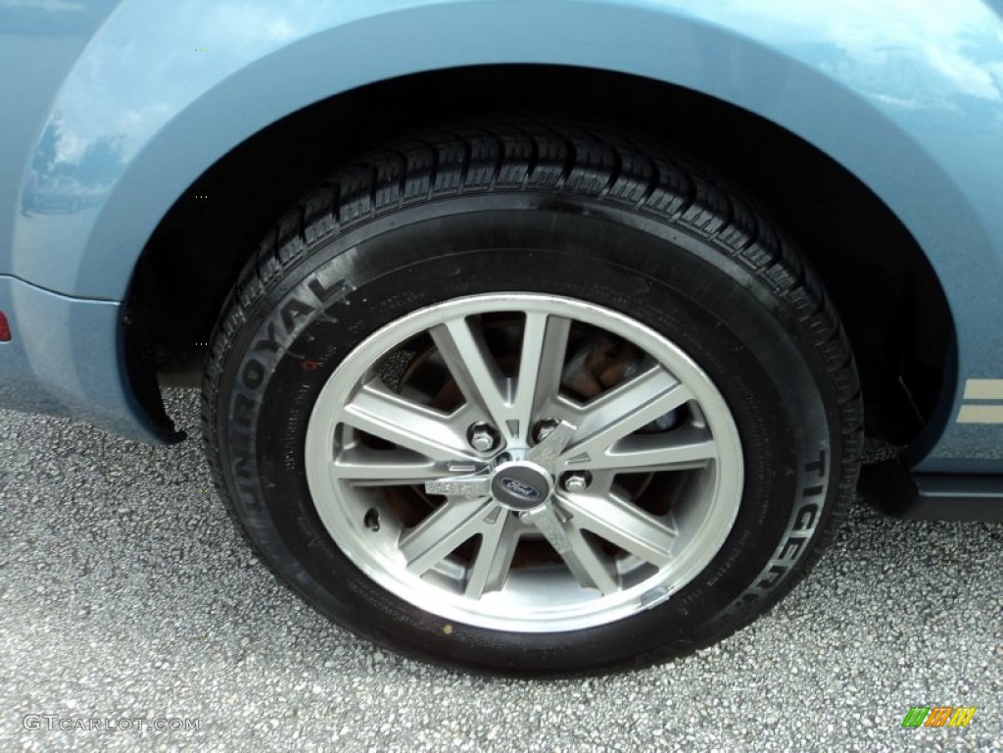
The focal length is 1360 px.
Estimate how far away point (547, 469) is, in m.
1.41
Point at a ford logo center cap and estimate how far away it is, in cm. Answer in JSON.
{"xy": [520, 485], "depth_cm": 142.1}
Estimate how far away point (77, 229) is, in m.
1.29
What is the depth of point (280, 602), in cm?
163.1
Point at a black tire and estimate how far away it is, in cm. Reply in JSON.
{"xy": [558, 251], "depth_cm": 127.8}
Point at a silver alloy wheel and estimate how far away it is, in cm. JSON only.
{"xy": [515, 483], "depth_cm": 142.0}
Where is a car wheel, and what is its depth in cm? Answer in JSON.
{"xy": [535, 403], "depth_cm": 138.3}
